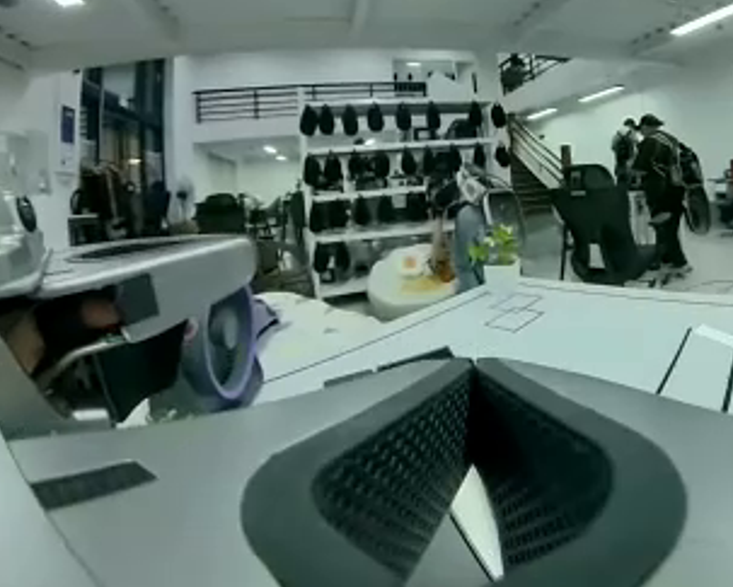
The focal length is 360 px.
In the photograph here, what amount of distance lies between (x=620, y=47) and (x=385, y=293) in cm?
438.6

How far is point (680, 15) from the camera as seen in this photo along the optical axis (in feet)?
8.02

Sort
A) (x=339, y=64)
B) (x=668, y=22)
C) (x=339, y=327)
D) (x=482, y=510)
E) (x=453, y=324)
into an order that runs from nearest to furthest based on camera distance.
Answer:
(x=482, y=510) < (x=453, y=324) < (x=339, y=327) < (x=668, y=22) < (x=339, y=64)

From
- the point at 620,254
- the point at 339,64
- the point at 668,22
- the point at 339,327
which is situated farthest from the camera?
the point at 339,64

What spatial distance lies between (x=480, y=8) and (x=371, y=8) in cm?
122.0

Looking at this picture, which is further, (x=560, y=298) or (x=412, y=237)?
(x=412, y=237)

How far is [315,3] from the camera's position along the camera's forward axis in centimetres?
301.9

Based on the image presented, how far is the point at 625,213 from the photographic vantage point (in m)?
1.82

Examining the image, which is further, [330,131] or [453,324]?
[330,131]

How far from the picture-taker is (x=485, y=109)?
3.27 m

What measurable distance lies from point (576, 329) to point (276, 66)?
5654 millimetres

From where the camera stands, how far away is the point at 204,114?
4.92m

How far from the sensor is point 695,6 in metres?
2.16

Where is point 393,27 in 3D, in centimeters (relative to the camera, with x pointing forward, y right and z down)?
(343.6, 13.9, -292.5)

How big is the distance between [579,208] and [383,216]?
2.00 metres

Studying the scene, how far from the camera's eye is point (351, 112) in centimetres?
319.9

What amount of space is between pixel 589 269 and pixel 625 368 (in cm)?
207.4

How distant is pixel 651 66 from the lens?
10.679 ft

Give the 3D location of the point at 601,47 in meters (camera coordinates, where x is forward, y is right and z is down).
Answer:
(3.317, 2.925, -3.102)

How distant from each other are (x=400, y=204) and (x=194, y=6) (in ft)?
9.47

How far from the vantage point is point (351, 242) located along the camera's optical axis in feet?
12.36

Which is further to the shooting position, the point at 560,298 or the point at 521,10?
the point at 521,10

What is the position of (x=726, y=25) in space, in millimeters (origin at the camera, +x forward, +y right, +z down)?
(2251, 4374, -3131)
